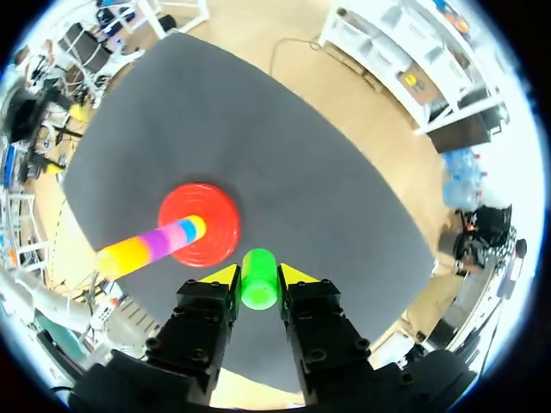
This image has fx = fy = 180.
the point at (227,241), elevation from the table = 0.02 m
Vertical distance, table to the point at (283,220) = 0.00 m
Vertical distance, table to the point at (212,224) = 0.02 m
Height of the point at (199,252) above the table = 0.02 m
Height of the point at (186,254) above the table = 0.02 m
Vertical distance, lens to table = 0.36 m
